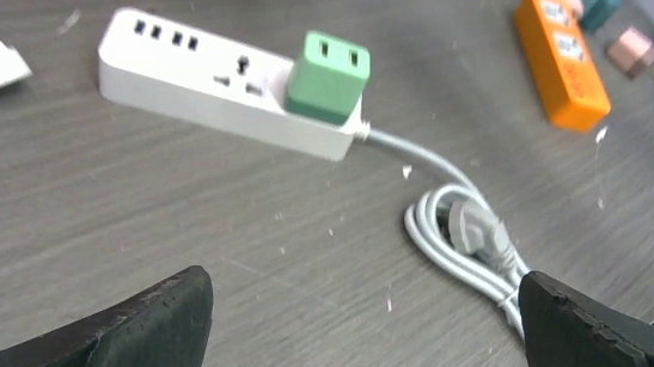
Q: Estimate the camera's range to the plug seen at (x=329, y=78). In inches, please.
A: 11.5
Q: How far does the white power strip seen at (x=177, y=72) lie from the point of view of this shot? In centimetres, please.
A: 30.2
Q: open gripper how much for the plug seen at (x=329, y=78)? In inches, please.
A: 1.6
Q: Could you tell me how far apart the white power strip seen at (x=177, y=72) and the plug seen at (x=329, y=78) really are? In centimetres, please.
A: 9.1
